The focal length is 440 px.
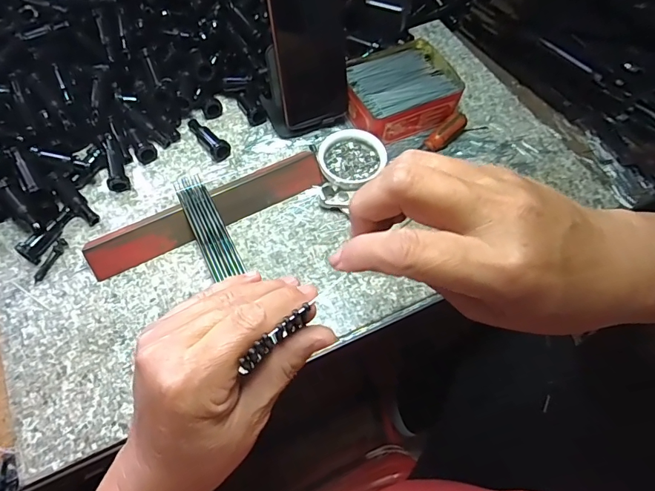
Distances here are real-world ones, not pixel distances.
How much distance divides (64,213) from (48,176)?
44mm

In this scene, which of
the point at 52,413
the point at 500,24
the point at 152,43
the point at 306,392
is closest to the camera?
the point at 52,413

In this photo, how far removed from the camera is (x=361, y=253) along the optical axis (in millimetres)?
195

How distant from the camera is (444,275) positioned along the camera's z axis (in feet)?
0.589

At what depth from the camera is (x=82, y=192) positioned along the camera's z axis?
0.479 m

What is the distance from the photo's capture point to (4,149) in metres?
0.443

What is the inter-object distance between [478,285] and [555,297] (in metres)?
0.032

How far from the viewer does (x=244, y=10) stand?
55.3cm

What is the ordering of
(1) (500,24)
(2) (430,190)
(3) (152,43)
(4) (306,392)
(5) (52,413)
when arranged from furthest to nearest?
(4) (306,392), (1) (500,24), (3) (152,43), (5) (52,413), (2) (430,190)

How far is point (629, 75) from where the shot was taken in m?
0.581

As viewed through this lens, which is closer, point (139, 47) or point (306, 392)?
point (139, 47)

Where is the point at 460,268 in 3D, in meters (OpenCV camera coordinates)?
(0.051, 0.009, 0.176)

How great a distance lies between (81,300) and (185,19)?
36.5 cm

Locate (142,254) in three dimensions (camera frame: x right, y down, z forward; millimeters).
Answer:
(-188, 9, 431)

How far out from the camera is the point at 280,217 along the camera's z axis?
475 mm

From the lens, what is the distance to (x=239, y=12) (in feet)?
1.791

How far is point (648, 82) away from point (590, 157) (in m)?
0.109

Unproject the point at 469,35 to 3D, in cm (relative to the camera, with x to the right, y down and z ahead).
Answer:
(21.3, -31.8, 68.5)

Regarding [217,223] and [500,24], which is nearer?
[217,223]

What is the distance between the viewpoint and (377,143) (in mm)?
503

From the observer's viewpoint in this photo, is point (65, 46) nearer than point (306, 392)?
Yes

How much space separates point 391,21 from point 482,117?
0.174 meters

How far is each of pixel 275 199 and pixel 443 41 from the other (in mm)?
356
